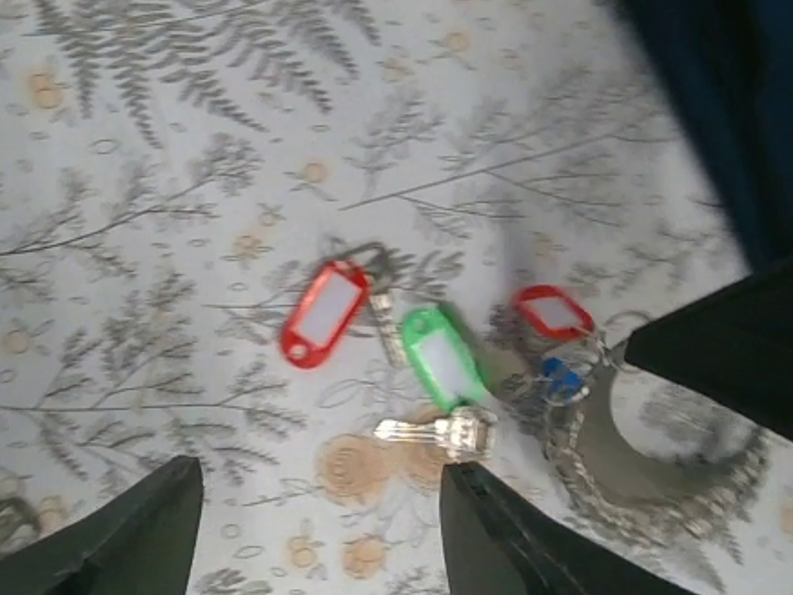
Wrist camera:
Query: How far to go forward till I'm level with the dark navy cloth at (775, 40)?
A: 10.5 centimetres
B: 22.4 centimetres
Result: B: 22.4 centimetres
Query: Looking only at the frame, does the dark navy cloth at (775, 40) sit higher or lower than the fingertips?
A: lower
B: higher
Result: B: higher
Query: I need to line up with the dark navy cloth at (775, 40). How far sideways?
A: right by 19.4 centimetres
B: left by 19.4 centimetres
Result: A: right by 19.4 centimetres
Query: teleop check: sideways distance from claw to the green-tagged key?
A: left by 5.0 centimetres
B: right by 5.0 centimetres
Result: B: right by 5.0 centimetres
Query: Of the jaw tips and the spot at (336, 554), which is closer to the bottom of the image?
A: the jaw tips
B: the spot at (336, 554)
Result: B: the spot at (336, 554)
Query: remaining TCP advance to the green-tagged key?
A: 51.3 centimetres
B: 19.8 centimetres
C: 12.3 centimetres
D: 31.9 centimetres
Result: C: 12.3 centimetres
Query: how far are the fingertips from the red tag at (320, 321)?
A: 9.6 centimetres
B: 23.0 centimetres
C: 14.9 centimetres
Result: C: 14.9 centimetres
